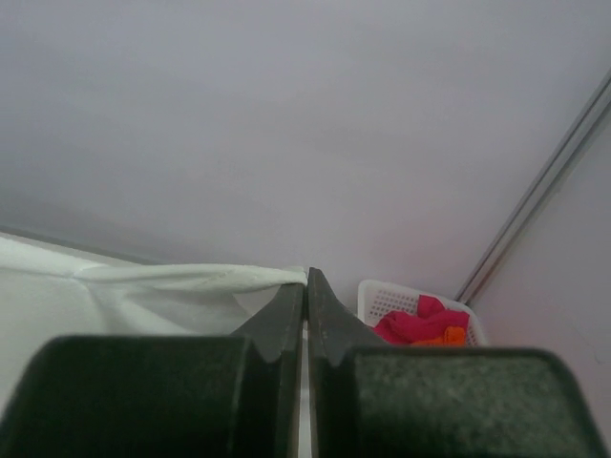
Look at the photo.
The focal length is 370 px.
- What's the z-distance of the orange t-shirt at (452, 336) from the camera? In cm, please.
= 73.3
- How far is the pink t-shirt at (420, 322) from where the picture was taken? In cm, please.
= 75.4
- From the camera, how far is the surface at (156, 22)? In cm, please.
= 56.4
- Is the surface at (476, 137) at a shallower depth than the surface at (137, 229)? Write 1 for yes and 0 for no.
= 1
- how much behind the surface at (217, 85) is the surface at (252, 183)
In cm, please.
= 9.9
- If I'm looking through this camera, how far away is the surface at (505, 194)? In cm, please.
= 67.7
